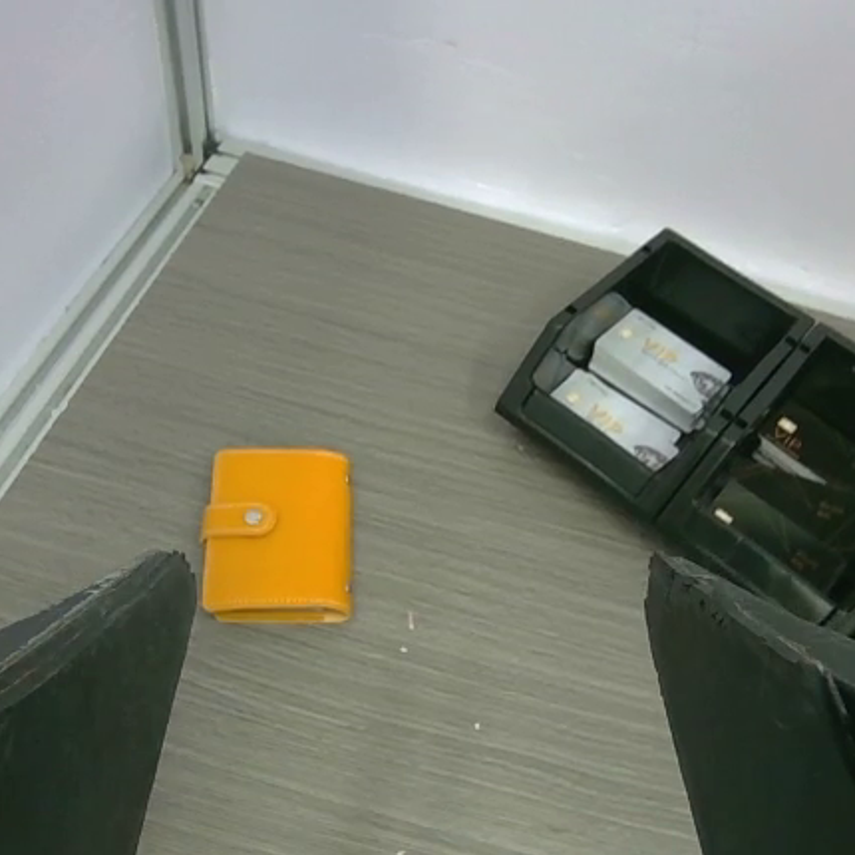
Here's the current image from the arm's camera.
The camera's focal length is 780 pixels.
Would the orange cover @ <277, 517> go between two walls 35 mm apart? Yes or no? no
Give the depth of the orange cover @ <277, 517> relative to the camera. approx. 428 mm
